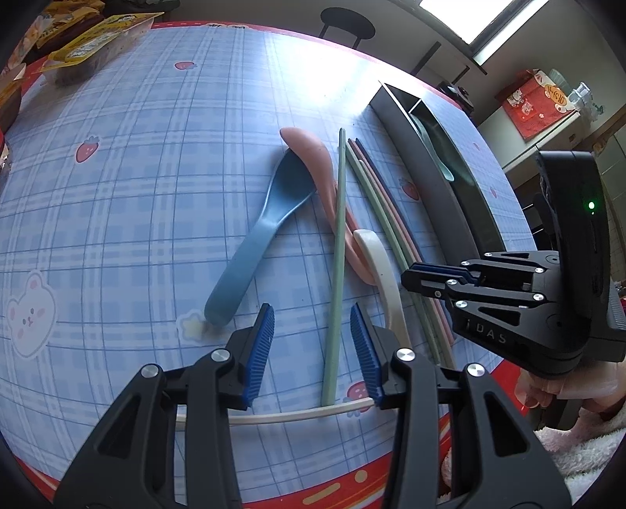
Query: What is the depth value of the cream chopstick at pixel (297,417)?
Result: About 11.2 cm.
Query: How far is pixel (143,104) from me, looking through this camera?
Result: It's 15.6 cm away.
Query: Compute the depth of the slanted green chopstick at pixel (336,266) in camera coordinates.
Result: I'd say 16.7 cm.
